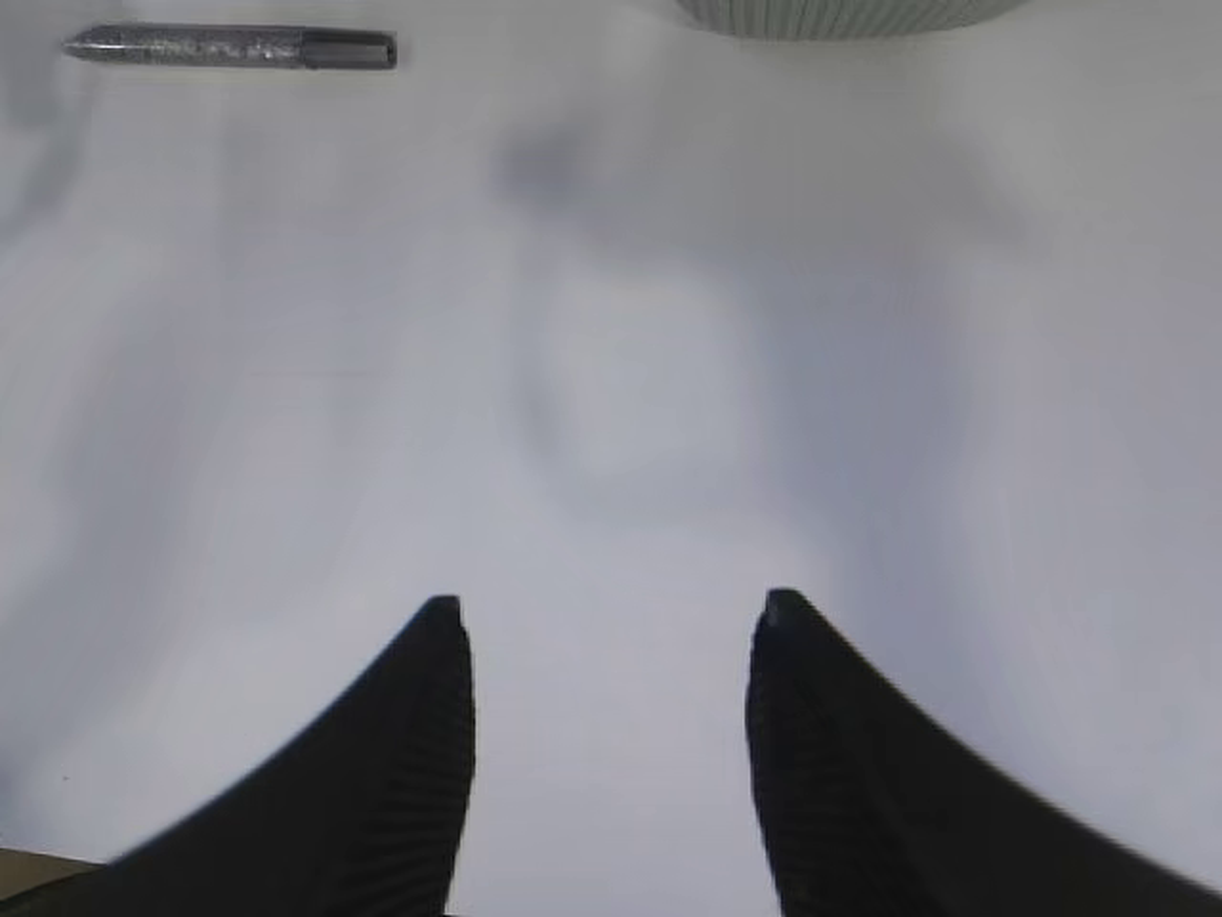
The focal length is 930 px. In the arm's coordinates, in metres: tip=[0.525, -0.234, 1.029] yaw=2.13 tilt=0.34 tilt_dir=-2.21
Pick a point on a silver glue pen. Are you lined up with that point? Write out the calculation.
Silver glue pen: at (117, 42)
Going straight down, the gripper lands at: (673, 419)
Gap right in the image ≈ -0.214 m
Gap up in the image ≈ 0.144 m
Image right, in the arm's axes = (cos(yaw), sin(yaw)) = (cos(2.13), sin(2.13)) = (-0.531, 0.848)
Image up, in the arm's axes = (-sin(yaw), cos(yaw)) = (-0.848, -0.531)
Move = gap right * image right + gap up * image up = -0.214 * (-0.531, 0.848) + 0.144 * (-0.848, -0.531) = (-0.008, -0.258) m
Target = tip + move = (0.525, -0.234) + (-0.008, -0.258) = (0.517, -0.492) m
Length of the move = sqrt((-0.008)^2 + (-0.258)^2) = 0.258 m
Lined up (within 0.02 m)? 0.258 >= 0.02, so no
